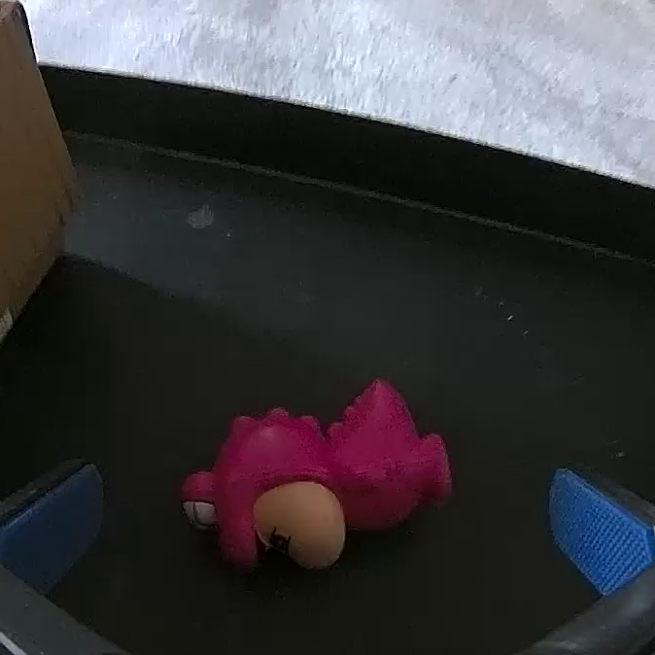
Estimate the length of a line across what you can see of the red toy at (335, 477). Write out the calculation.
True size ~ 6.5 cm
Opposite edges: (189, 516), (444, 449)
Size in the image = sqrt((444 - 189)**2 + (516 - 449)**2) = 264 px
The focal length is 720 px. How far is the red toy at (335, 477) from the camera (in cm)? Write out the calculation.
Distance = focal length * true size / size in the image = 720 * 6.5 / 264 = 17.7 cm
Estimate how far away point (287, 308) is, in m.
0.239
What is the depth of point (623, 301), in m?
0.249
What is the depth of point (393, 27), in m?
0.395
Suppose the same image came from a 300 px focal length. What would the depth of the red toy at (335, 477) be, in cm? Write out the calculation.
Distance = focal length * true size / size in the image = 300 * 6.5 / 264 = 7.4 cm
